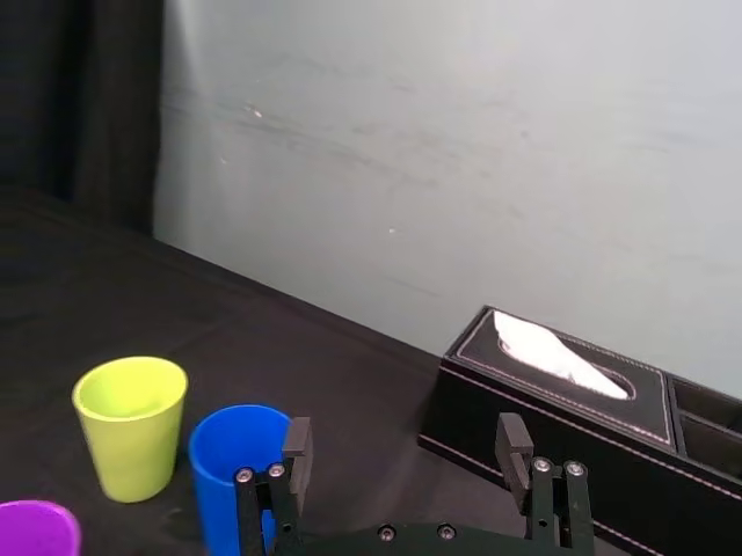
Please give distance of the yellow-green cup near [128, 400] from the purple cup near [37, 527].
107 mm
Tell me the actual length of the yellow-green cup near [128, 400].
93 mm
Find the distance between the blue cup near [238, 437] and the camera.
296 mm
